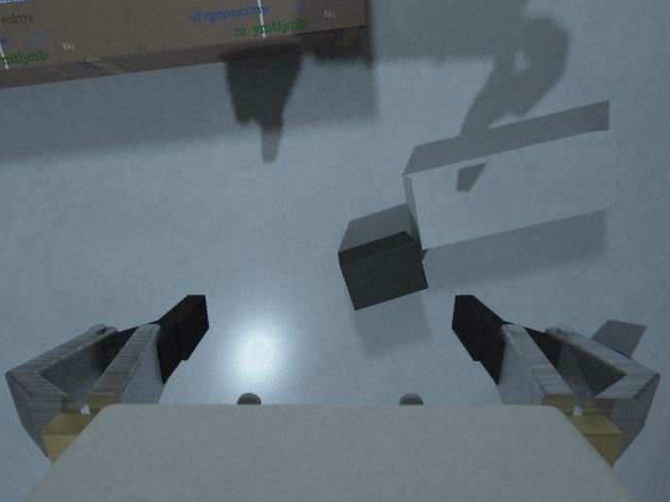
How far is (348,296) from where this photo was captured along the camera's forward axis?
0.222 m

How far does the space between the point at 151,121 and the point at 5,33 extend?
0.066m

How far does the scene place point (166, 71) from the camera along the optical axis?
17.8cm

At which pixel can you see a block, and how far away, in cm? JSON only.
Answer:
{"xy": [382, 270], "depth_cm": 18.8}

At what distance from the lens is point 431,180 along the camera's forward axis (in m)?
0.179

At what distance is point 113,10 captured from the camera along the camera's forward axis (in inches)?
5.72

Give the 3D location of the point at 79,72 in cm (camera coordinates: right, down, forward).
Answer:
(-13.2, -9.3, 16.5)

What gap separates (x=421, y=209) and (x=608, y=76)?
13.2 cm

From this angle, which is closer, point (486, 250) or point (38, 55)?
point (38, 55)

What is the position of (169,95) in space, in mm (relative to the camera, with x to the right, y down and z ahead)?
(-93, -88, 182)

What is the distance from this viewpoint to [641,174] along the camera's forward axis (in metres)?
0.206

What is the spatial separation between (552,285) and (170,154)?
0.855ft

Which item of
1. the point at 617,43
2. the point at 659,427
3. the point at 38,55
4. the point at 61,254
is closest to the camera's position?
the point at 38,55

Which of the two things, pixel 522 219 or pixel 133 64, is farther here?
pixel 522 219

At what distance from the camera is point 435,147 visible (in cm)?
19.6

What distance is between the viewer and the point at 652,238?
21.8 cm

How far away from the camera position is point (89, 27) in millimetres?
147

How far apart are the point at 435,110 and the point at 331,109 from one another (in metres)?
0.061
